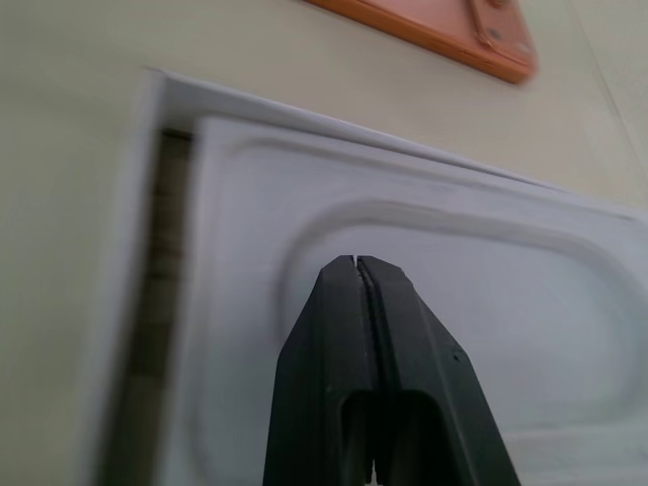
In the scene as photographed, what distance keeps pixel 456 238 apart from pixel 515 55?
0.136m

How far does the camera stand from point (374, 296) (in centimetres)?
7.3

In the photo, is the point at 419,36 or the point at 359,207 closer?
the point at 359,207

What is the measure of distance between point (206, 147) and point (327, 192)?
3.4 cm

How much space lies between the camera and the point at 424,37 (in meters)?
0.182

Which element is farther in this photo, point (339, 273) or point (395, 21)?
point (395, 21)

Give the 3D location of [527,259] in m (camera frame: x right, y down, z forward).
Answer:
(0.070, 0.006, 0.133)

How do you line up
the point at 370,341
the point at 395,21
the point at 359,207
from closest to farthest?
the point at 370,341, the point at 359,207, the point at 395,21

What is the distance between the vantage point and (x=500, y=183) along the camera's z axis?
137 mm

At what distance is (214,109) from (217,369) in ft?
0.214

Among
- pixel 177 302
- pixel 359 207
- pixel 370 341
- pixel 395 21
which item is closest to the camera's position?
pixel 370 341

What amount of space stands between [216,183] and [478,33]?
0.169 metres

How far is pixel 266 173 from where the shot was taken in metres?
0.106

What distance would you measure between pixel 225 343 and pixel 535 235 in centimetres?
11.0

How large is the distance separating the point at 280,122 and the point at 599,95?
24.7cm

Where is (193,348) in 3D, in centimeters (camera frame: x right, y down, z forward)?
(-2.6, 2.2, 8.2)

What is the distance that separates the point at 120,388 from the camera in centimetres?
8.0

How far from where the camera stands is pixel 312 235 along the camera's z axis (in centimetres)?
10.5

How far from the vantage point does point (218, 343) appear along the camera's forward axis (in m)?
0.084

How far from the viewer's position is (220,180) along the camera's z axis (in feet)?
0.326

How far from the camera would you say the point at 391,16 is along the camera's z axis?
17.1 centimetres

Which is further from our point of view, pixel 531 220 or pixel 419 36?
pixel 419 36

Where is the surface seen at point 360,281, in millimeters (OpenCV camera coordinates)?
(8, 8, 79)
